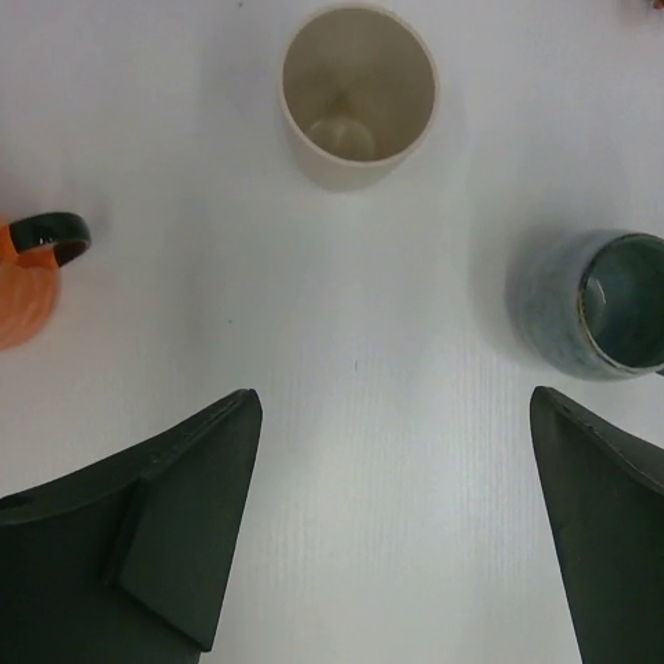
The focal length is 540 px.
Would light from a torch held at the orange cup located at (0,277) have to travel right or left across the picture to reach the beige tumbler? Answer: right
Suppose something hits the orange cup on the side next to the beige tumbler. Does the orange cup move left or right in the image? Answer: left
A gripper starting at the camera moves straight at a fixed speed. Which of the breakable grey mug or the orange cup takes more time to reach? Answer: the breakable grey mug
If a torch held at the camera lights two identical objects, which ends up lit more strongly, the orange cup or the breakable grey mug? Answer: the orange cup
